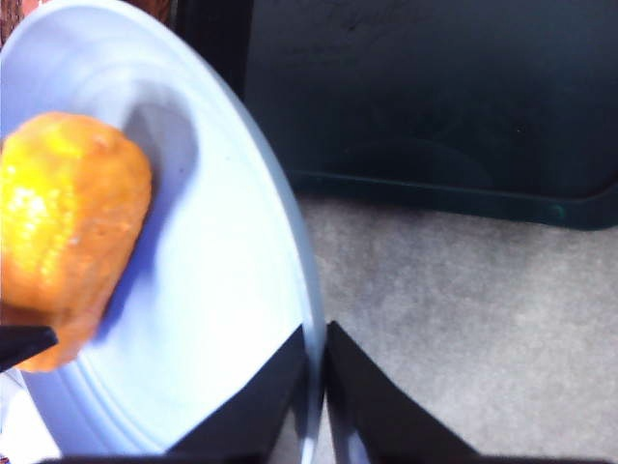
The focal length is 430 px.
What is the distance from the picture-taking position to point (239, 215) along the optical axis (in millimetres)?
138

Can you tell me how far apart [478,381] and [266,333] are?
97 mm

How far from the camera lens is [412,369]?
0.196 meters

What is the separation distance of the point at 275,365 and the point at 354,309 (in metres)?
0.124

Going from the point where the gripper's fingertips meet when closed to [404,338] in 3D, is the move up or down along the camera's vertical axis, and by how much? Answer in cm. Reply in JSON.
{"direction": "down", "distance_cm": 2.0}

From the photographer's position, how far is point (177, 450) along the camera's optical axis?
2.61 inches

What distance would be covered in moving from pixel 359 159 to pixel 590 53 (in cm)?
9.7

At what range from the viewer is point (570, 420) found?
0.160m

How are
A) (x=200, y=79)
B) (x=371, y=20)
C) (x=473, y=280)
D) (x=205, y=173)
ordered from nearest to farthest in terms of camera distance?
(x=200, y=79) → (x=205, y=173) → (x=473, y=280) → (x=371, y=20)

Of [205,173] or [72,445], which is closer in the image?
[205,173]

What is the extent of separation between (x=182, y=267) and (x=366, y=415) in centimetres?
10.9

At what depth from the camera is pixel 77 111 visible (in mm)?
175

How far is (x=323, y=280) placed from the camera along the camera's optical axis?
22.5cm

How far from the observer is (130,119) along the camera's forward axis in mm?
164

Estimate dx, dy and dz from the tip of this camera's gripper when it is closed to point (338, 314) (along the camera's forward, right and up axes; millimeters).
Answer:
(96, 10, -13)

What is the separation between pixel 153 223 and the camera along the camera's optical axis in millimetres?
172

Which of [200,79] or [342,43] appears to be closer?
[200,79]

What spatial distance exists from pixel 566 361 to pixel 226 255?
12.9 cm

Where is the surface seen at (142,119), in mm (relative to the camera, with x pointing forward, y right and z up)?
(160, -64, 41)

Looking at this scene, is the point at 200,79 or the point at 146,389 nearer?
the point at 200,79

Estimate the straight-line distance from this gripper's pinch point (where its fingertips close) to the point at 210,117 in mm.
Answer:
74

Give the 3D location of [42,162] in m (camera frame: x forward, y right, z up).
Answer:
(0.142, -0.089, 0.022)

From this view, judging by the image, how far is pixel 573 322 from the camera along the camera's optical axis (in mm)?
160

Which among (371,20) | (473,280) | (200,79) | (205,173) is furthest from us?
(371,20)

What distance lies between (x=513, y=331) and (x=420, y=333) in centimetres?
3.9

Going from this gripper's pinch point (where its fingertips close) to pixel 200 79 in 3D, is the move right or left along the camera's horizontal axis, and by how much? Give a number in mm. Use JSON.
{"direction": "left", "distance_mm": 29}

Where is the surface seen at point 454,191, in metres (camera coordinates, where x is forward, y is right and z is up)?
(0.180, 0.057, 0.016)
